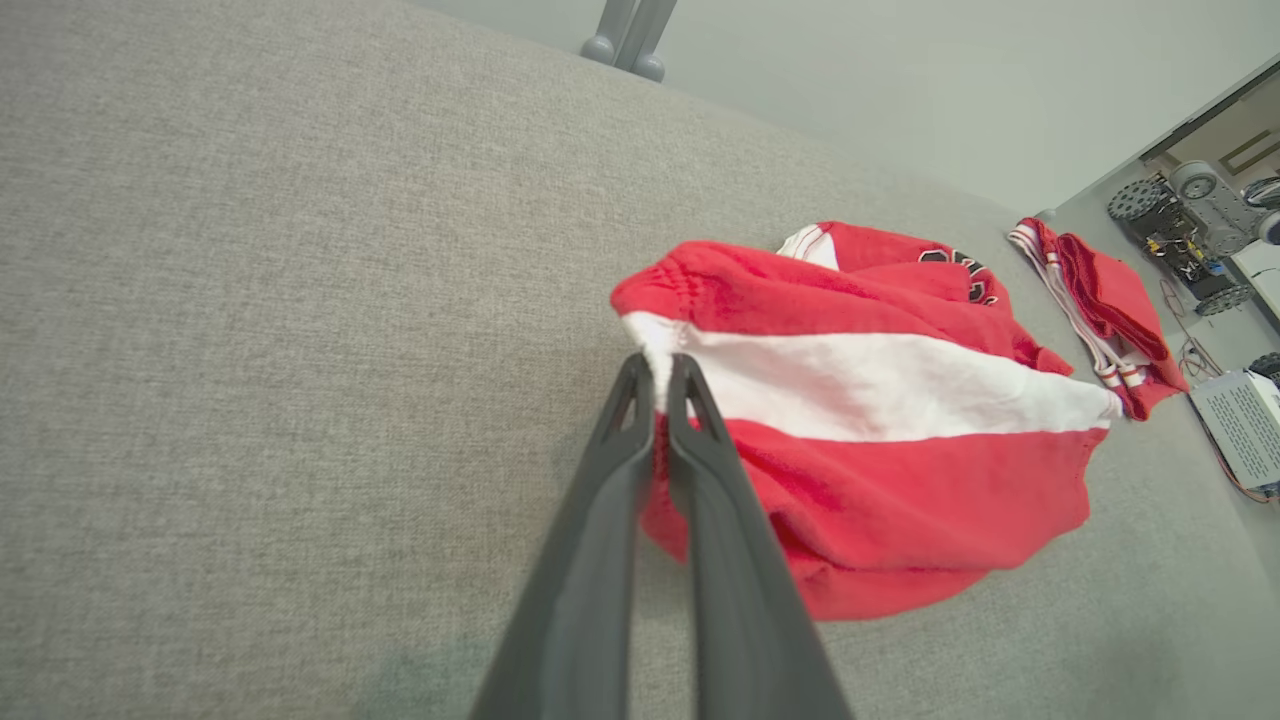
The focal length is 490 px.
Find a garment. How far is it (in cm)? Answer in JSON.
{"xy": [1091, 281], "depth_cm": 42.0}
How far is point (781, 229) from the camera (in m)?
0.298
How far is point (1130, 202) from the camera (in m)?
2.110
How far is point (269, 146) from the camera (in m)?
0.190
